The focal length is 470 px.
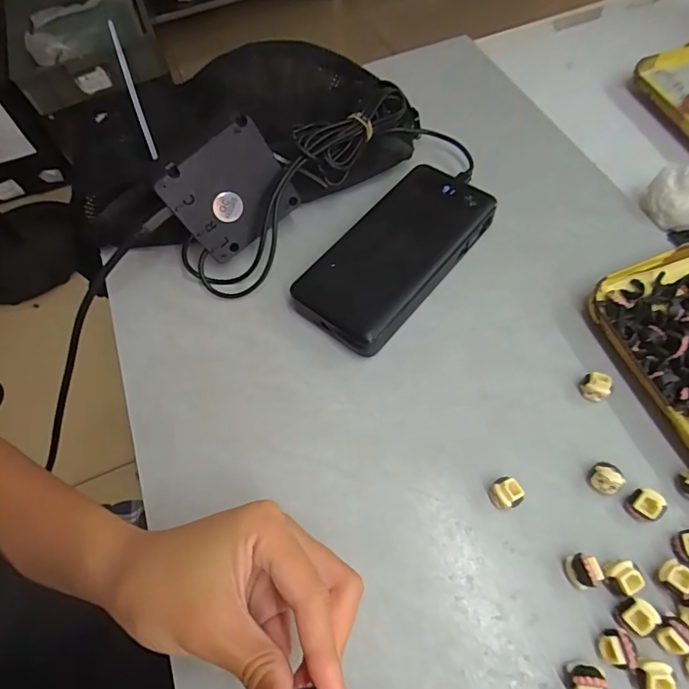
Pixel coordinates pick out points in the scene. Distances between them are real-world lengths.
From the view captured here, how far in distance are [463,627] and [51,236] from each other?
5.338 ft

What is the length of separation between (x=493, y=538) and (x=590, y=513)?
0.06 meters

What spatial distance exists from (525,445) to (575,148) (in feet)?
0.92

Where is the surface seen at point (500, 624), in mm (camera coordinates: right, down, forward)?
(79, 141, 238)

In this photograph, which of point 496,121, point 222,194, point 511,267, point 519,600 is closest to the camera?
point 519,600

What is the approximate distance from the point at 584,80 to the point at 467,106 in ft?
0.42

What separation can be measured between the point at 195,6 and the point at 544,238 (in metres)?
2.13

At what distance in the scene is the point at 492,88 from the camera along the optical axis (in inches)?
17.13

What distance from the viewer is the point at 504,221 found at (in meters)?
0.37

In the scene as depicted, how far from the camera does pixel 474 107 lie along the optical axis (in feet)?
1.43

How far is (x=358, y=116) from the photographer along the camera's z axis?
14.23 inches

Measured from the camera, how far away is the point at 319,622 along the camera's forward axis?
0.606 ft

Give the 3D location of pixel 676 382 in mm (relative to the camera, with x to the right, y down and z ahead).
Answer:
(194, 22, 275)

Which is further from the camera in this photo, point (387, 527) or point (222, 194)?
point (222, 194)

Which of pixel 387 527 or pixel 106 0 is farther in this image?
pixel 106 0

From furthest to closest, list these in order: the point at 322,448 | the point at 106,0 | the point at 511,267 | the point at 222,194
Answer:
the point at 106,0, the point at 511,267, the point at 222,194, the point at 322,448

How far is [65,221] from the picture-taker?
1.45 meters

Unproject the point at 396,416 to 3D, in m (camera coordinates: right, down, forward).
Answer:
(0.032, 0.045, 0.294)

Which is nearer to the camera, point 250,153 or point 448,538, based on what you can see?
point 448,538

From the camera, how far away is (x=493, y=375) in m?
0.30

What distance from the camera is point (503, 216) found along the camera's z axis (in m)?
0.37

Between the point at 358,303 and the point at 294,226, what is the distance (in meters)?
0.11

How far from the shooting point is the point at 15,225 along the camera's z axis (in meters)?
1.43
